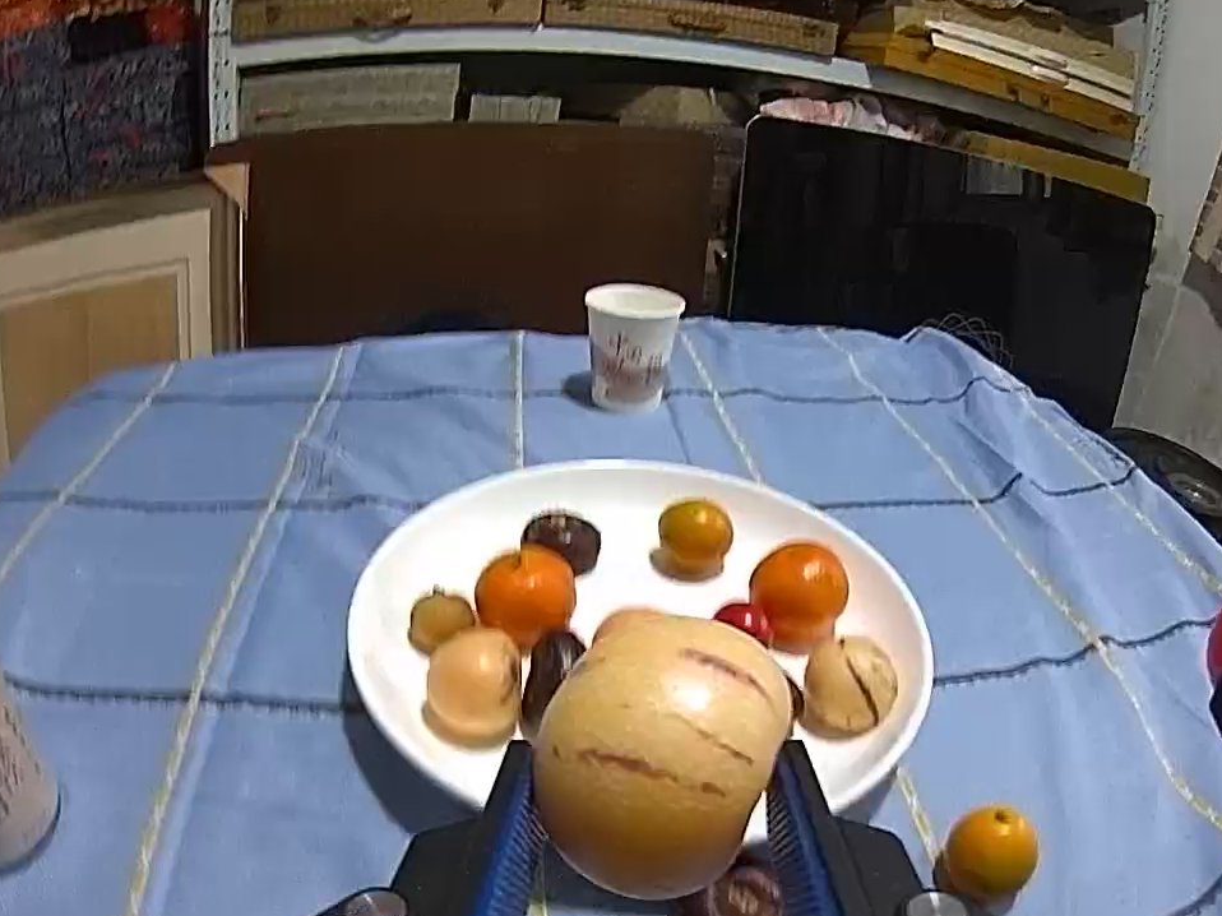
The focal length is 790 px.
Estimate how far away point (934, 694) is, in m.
0.365
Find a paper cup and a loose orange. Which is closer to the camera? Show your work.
Paper cup: at (630, 347), depth ~ 54.5 cm
Loose orange: at (991, 851), depth ~ 25.7 cm
Compare the depths: 25.7 < 54.5
Closer: loose orange
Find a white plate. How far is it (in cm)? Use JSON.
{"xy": [411, 675], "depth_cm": 32.1}
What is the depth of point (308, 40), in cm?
100.2
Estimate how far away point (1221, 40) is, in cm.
109.3
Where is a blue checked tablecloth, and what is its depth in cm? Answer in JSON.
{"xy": [220, 560], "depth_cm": 39.2}
